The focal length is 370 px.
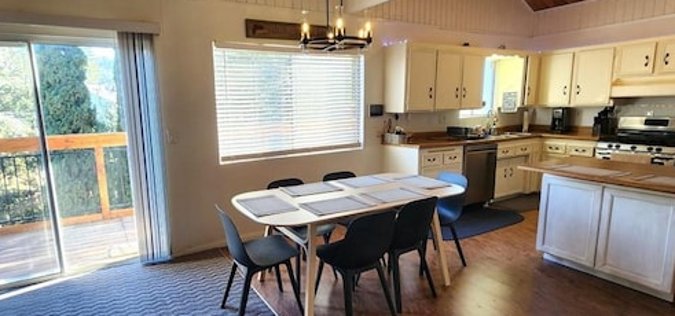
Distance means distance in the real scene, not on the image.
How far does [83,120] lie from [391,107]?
335cm

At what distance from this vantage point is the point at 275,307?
2.67 meters

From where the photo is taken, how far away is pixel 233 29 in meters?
3.59

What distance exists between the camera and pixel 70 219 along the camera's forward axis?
3106 mm

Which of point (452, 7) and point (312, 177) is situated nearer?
point (312, 177)

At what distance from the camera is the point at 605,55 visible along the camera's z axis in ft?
17.1

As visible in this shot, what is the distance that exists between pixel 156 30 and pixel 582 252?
4.00 m

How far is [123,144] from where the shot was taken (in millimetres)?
3245

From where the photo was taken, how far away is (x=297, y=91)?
4.16m

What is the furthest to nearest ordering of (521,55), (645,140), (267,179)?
(521,55)
(645,140)
(267,179)

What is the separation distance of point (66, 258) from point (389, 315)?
2.83 metres

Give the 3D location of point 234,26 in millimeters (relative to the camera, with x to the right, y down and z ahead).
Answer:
(-1023, -1286, 3592)

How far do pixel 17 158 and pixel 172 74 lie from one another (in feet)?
4.67

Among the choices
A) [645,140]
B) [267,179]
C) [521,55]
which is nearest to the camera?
[267,179]

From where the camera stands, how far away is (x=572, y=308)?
276cm

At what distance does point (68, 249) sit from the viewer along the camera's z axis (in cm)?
314

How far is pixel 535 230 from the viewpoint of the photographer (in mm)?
4349

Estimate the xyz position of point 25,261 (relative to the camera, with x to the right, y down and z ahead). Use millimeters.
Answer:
(-2692, 894, 2949)

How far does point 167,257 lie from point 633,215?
3.82 m

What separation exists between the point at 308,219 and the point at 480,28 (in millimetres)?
4621

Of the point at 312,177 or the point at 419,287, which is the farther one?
the point at 312,177

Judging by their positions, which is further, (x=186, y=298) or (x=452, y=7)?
(x=452, y=7)

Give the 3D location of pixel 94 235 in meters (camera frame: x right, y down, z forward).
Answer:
(-2.30, 0.73, 3.29)
